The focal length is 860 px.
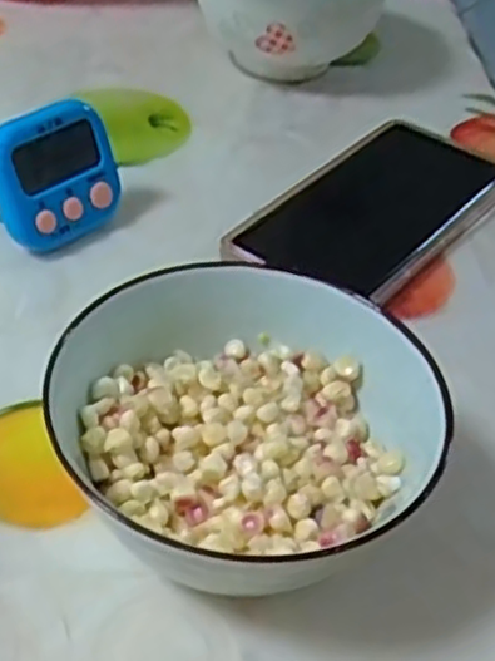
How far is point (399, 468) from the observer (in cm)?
27.8

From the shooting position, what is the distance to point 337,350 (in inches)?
12.30

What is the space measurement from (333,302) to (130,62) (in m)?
0.310

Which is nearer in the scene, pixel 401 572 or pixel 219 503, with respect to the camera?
pixel 219 503

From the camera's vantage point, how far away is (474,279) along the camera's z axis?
1.382 ft

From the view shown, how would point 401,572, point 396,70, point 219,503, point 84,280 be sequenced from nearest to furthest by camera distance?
point 219,503, point 401,572, point 84,280, point 396,70

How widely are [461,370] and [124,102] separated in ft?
0.864

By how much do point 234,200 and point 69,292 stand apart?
0.358 feet

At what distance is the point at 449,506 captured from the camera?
320mm

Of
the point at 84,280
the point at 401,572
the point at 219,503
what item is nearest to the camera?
the point at 219,503

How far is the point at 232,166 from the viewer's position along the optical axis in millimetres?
482

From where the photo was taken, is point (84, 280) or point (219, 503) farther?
point (84, 280)

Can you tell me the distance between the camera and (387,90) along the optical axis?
0.555 m

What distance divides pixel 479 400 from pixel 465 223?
0.119 metres

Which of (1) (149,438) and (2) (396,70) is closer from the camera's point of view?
(1) (149,438)

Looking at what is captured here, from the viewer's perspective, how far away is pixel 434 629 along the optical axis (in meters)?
0.284

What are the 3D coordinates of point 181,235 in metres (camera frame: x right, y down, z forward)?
(-0.033, -0.047, 0.432)

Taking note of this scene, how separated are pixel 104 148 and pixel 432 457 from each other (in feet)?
0.769

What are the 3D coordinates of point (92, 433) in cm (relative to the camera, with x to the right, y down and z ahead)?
(-5.0, 3.3, 27.4)

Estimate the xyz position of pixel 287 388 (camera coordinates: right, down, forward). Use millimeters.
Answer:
(14, 21, 310)

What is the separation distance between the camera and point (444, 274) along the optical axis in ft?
1.389

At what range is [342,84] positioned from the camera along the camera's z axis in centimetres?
55.9

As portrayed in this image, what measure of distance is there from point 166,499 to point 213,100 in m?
0.321
